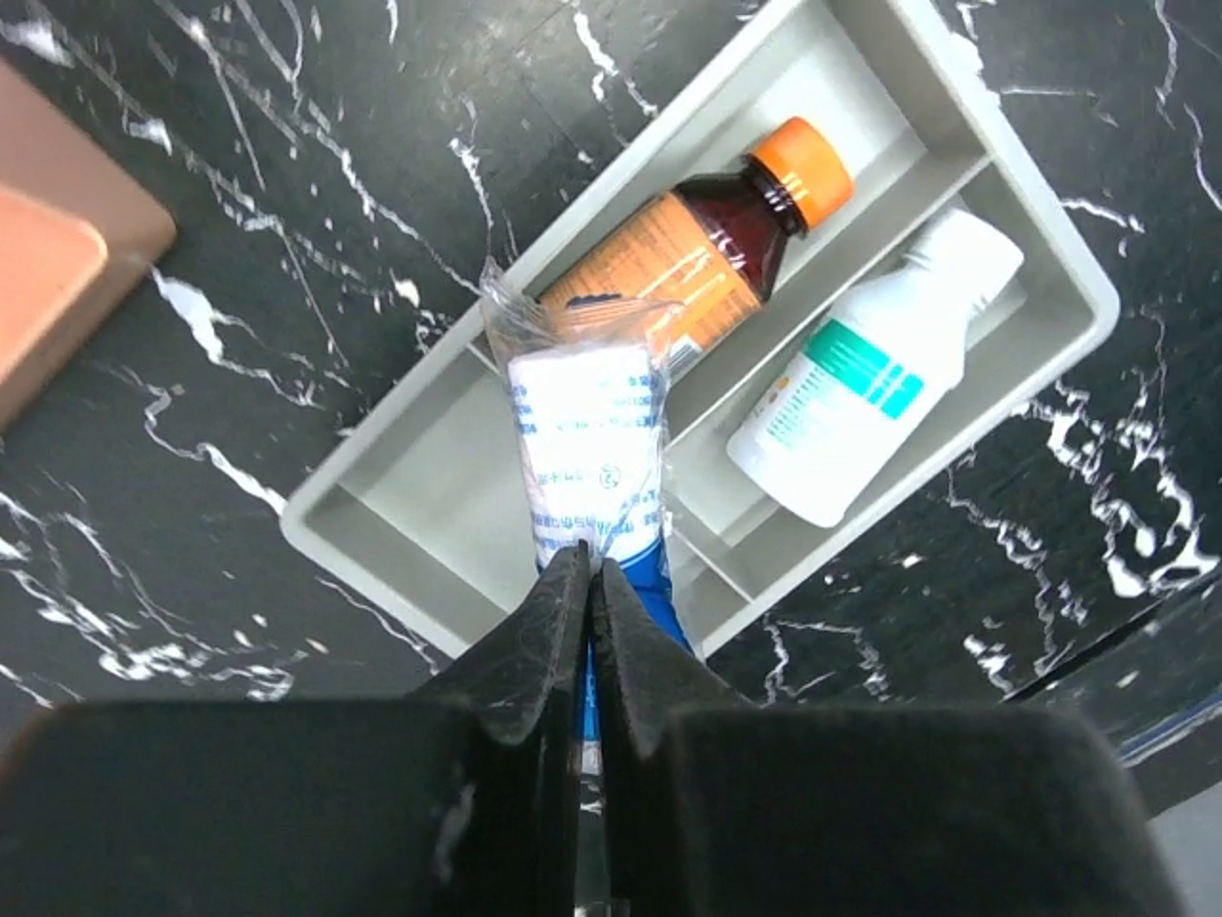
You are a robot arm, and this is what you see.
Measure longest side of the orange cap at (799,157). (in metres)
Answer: 0.03 metres.
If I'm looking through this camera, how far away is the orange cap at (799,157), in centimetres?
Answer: 20 centimetres.
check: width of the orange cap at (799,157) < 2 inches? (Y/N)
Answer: Y.
